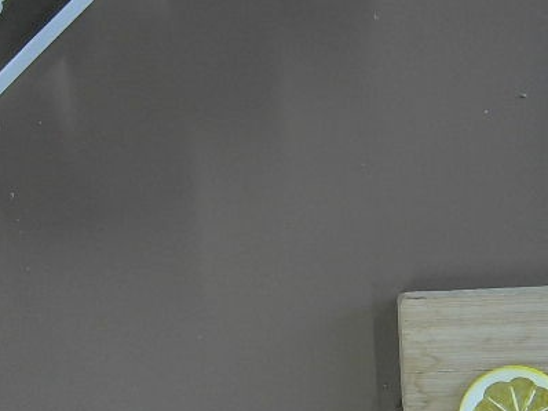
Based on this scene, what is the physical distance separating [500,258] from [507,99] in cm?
8.7

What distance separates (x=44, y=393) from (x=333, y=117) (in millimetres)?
223

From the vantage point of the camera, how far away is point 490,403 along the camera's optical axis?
0.32 metres

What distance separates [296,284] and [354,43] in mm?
137

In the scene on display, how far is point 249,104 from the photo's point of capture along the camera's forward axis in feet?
1.18

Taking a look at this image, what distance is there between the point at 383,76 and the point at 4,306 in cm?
24.7

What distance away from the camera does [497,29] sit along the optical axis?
1.131 ft

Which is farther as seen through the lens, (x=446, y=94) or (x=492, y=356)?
(x=446, y=94)

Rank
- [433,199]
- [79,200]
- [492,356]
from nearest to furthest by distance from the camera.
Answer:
1. [492,356]
2. [433,199]
3. [79,200]

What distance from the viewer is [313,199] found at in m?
0.35

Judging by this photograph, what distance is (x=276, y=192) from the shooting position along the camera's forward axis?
14.01 inches

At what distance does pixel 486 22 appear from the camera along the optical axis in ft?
1.13

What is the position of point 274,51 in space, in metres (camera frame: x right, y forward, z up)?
(0.001, 0.359, 0.085)

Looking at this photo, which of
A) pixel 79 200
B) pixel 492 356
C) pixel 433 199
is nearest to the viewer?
pixel 492 356

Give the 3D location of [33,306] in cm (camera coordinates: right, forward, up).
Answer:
(-13.4, 37.0, -5.7)

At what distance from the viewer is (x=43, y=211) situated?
1.217ft

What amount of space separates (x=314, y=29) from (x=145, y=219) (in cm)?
14.1

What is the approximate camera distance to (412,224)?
34.6 cm

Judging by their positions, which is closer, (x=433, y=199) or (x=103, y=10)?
(x=433, y=199)

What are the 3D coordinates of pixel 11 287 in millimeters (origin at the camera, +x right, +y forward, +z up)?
(-146, 371, -46)

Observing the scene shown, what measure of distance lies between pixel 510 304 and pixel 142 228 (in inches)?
8.00

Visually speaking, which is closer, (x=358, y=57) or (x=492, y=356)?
(x=492, y=356)

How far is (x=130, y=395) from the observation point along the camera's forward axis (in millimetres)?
361
